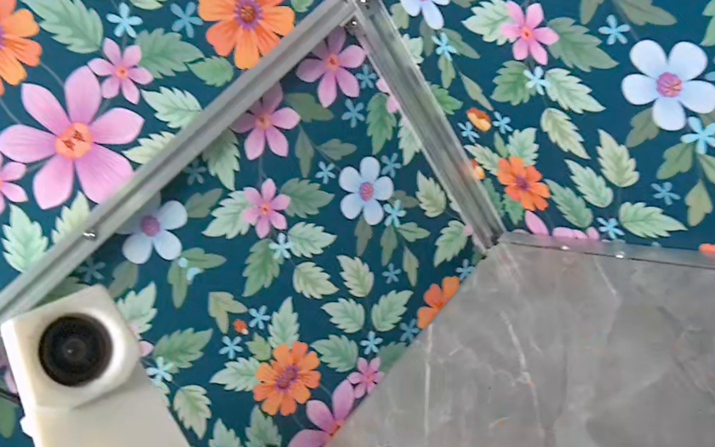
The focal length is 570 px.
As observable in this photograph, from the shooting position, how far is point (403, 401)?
2.360 feet

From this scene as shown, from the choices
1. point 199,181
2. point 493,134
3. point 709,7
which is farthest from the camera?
point 493,134

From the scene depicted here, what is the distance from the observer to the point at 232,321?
2.492 ft

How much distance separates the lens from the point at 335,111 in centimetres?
82.0

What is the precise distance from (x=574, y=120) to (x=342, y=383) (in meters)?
0.46

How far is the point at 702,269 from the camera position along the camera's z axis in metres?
0.60

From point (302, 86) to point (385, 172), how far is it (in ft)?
0.54

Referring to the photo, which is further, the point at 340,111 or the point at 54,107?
the point at 340,111

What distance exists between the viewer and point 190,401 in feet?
2.41

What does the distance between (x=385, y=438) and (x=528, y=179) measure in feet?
1.24

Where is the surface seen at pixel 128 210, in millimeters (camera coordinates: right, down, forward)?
(-263, -10, 672)

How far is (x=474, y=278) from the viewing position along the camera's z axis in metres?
0.84

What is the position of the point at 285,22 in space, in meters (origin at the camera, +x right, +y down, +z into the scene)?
(-0.090, -0.234, 0.778)

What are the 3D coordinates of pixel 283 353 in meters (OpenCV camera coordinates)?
(-0.103, 0.176, 0.796)

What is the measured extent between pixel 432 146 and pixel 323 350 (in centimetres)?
32.5

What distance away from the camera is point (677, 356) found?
534mm

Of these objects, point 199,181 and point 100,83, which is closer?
point 100,83

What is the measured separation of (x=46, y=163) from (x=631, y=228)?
682mm

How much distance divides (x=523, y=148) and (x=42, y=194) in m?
0.58

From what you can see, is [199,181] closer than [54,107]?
No

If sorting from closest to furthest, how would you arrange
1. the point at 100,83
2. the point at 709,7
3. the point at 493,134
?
the point at 709,7, the point at 100,83, the point at 493,134

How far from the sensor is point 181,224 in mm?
724

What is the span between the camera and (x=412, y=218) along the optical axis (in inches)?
34.93
